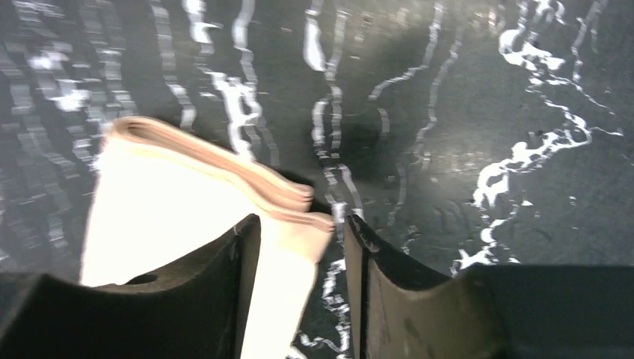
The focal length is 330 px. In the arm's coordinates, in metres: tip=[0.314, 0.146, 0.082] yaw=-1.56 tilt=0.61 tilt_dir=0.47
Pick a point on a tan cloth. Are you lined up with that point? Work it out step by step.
Tan cloth: pixel (179, 188)
Spot straight below the gripper: (333, 180)
Offset right in the picture ≈ -0.100 m
Offset up in the picture ≈ -0.009 m
Picture right, in the arm's axes = (cos(yaw), sin(yaw)) = (cos(-1.56), sin(-1.56)) = (0.011, -1.000)
Picture up, in the arm's axes = (-sin(yaw), cos(yaw)) = (1.000, 0.011)
Move = offset right × picture right + offset up × picture up = -0.100 × (0.011, -1.000) + (-0.009) × (1.000, 0.011) = (-0.010, 0.100) m
Target = tip + move = (0.314, 0.146) + (-0.010, 0.100) = (0.304, 0.246) m
Distance to move = √((-0.010)² + 0.100²) = 0.100 m
Lined up (within 0.02 m)? 0.100 ≥ 0.02, so no
